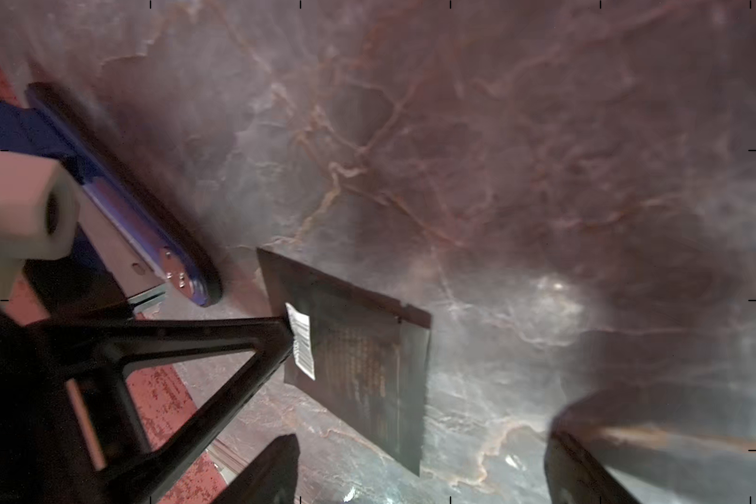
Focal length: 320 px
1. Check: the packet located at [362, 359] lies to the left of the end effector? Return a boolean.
true
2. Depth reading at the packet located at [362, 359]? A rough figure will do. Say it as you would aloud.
fourteen centimetres
